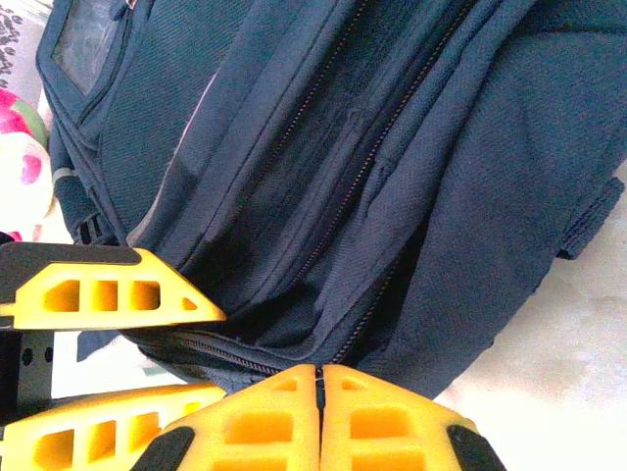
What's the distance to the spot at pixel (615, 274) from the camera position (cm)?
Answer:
11.6
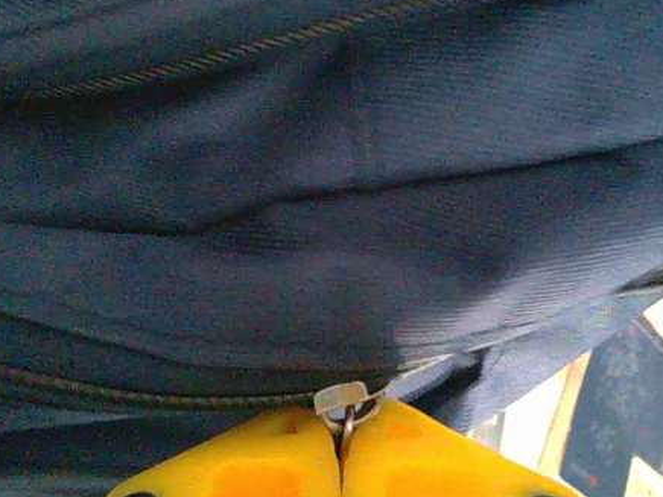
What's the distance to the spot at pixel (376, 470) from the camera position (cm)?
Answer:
7.0
